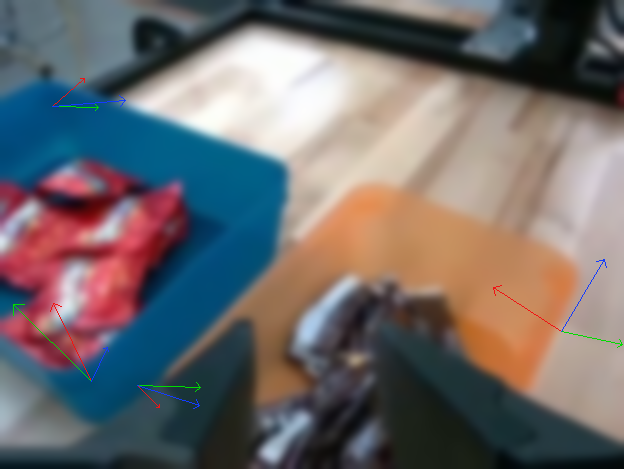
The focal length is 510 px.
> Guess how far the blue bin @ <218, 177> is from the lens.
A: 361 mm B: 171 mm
A
